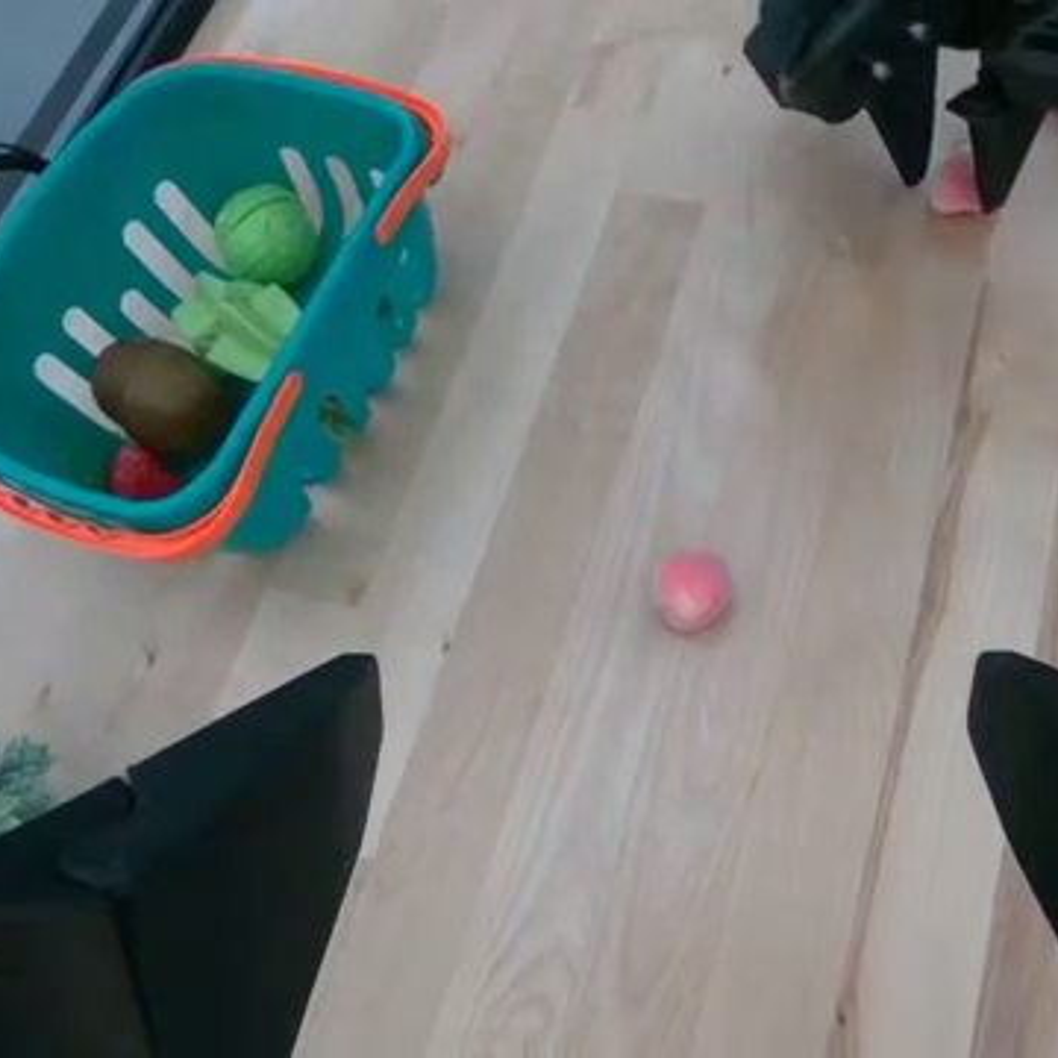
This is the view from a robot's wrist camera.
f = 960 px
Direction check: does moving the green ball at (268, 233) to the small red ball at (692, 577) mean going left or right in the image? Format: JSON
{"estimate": "right"}
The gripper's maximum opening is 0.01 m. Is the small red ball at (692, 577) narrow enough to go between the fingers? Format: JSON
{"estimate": false}
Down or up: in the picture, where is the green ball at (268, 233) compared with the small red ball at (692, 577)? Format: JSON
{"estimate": "up"}
